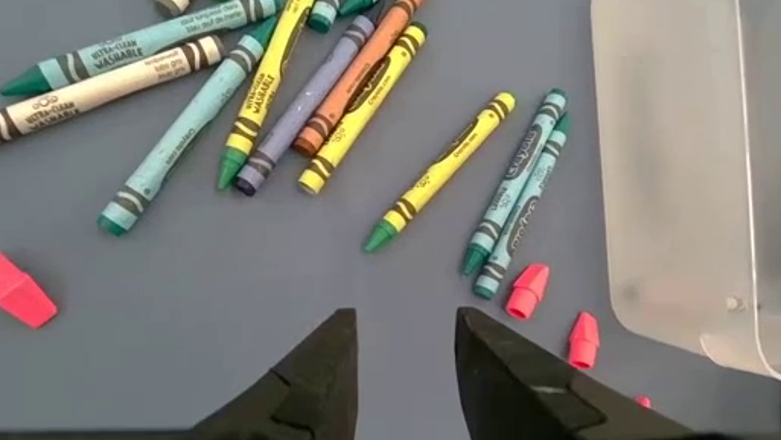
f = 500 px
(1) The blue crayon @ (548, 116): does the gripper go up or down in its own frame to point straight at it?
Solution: It's up in the gripper's frame.
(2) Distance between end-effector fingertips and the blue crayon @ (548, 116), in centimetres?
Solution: I'd put it at 14.6 cm.
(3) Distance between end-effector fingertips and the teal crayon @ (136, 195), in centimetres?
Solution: I'd put it at 10.1 cm.
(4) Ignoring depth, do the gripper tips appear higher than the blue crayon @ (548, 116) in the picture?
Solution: No.
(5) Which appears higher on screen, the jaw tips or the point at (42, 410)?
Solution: In the image, the jaw tips appear higher than the point at (42, 410).
